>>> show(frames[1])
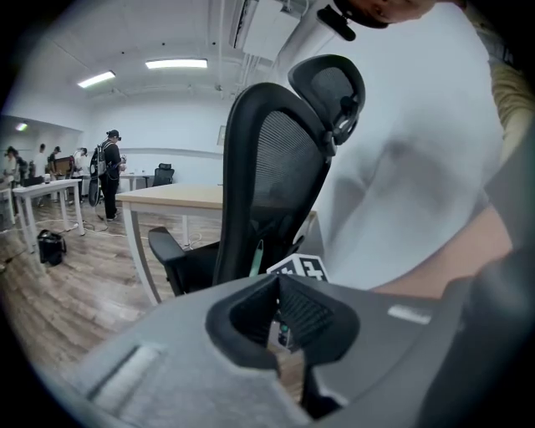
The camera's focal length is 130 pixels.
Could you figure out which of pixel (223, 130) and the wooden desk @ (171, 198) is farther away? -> Pixel (223, 130)
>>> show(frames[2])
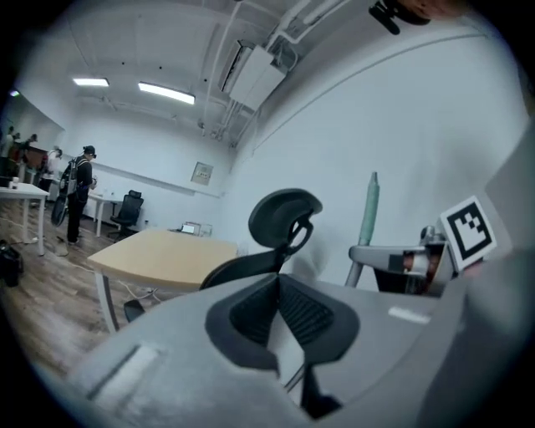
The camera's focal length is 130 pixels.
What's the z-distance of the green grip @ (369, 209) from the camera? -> 0.174 meters
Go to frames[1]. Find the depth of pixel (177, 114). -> 2.256 meters
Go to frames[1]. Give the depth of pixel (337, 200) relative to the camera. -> 0.566 meters
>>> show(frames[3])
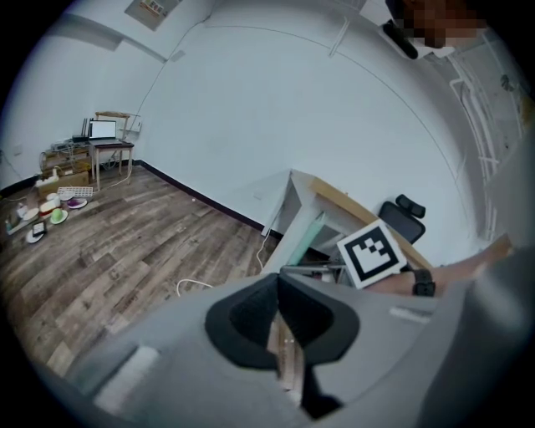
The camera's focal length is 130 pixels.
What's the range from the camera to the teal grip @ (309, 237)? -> 0.262 meters
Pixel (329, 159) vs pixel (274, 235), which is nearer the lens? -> Pixel (329, 159)
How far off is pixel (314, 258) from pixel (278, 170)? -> 1.039 meters
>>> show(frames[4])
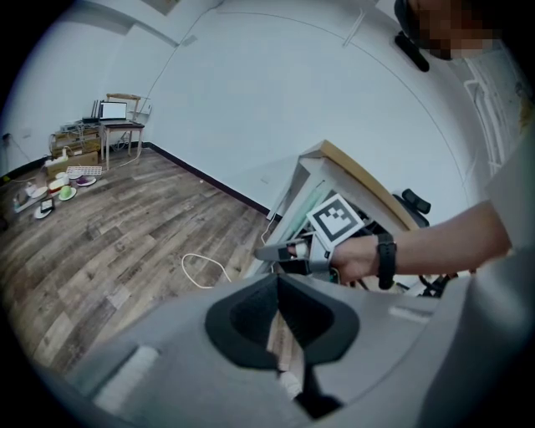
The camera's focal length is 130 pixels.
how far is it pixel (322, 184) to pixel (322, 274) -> 0.180 meters
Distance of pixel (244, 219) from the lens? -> 1.146 meters
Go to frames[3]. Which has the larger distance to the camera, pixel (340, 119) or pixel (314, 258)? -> Pixel (314, 258)
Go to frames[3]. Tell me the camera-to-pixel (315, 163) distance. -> 1.100 meters
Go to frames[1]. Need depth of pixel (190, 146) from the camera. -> 2.636 meters
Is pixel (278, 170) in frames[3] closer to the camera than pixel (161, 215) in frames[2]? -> Yes
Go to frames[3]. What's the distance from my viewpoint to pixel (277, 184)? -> 1.193 meters
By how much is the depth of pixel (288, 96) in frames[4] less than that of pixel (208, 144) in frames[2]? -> 2.078 meters
